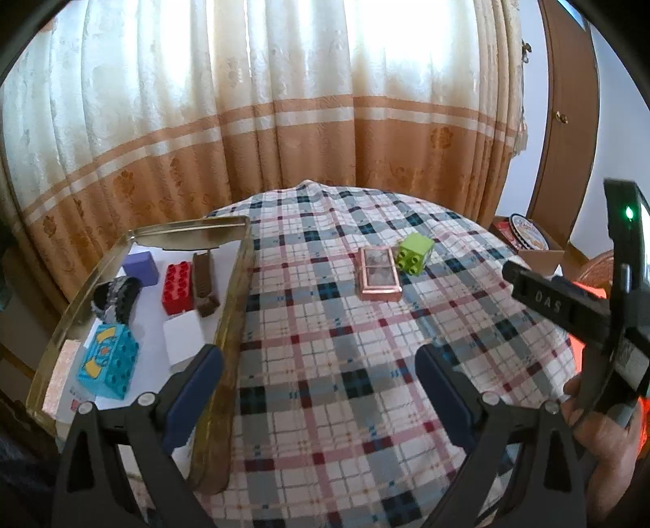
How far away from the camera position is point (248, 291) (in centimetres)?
25.9

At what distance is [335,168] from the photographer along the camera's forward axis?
22.43 inches

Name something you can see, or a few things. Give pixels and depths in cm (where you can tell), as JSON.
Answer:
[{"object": "gold metal tray", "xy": [233, 292], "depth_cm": 19.5}, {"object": "white box", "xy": [185, 339], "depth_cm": 17.7}, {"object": "blue brick", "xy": [107, 363]}, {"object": "pink case", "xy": [378, 274], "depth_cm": 25.2}, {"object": "red brick", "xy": [176, 286], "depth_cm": 23.1}, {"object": "purple block", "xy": [140, 262], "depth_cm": 23.3}]

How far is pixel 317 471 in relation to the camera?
0.420ft

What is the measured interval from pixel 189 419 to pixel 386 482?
131 mm

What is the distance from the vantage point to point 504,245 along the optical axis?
296 mm

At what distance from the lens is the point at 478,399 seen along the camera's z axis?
64mm

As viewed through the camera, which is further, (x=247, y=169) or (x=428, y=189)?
(x=428, y=189)

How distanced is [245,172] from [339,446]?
23.64 inches

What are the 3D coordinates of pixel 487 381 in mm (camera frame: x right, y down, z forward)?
(144, 88, 162)

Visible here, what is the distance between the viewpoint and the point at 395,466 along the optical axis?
0.411 ft

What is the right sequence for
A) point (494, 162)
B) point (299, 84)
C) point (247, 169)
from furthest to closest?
point (494, 162) > point (247, 169) > point (299, 84)

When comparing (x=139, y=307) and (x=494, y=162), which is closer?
(x=139, y=307)

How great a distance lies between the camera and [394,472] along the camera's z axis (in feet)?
0.398

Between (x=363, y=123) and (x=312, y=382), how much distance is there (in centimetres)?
59.9

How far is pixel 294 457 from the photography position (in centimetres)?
13.6

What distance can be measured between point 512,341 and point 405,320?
0.388 feet

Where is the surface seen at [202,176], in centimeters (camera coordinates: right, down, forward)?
(-30.5, -26.8, 57.0)
